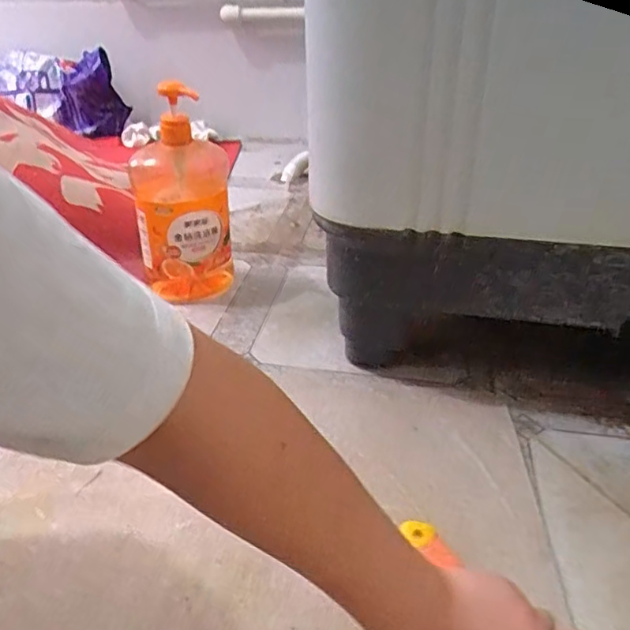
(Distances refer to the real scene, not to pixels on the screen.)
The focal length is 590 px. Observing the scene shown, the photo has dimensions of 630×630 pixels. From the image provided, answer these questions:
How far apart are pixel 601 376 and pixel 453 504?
0.23 meters

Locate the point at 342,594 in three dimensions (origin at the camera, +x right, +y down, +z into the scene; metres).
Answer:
(0.015, 0.150, 0.317)

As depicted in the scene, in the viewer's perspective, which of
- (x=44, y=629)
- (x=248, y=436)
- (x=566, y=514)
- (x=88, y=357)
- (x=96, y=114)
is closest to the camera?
(x=88, y=357)

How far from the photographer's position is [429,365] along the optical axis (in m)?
0.63

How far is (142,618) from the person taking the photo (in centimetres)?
41.3

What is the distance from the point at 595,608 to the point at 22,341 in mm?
423

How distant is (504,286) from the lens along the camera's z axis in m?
0.54

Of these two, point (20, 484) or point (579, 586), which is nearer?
point (579, 586)

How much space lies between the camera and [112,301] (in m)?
0.23

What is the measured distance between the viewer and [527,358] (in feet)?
1.97

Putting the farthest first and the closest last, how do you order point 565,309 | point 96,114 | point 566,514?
point 96,114, point 565,309, point 566,514

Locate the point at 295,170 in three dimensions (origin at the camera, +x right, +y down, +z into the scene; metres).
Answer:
(-0.039, -0.288, 1.179)

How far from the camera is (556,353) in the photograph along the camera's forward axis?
1.933 feet

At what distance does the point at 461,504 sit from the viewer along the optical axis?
487 mm

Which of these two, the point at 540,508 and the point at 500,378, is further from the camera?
the point at 500,378

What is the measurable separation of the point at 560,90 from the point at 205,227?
0.54 meters

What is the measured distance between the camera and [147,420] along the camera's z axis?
23.9 centimetres

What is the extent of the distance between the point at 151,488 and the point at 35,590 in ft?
0.37

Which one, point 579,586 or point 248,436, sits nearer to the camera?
point 248,436

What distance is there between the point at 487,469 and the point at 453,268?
0.18m

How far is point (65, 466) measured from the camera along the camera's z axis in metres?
0.53

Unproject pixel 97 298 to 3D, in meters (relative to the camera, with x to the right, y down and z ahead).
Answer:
(-0.081, -0.006, 0.219)

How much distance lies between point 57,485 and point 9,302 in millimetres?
376
